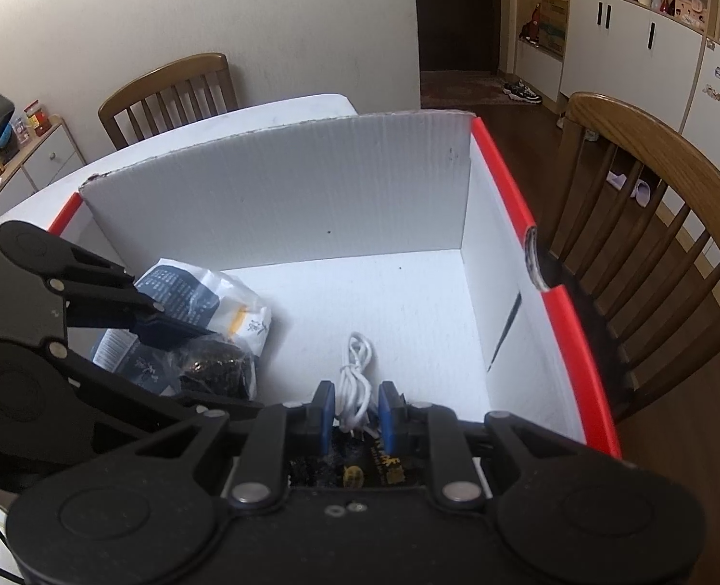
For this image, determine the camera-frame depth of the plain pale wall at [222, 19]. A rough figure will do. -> ~31 in
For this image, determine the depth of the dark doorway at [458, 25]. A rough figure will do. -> ~83 in
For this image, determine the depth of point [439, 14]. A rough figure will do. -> ~79 in
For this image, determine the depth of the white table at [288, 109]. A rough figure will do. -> ~18 in
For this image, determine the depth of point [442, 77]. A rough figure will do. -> ~93 in
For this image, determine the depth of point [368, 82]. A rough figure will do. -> ~42 in
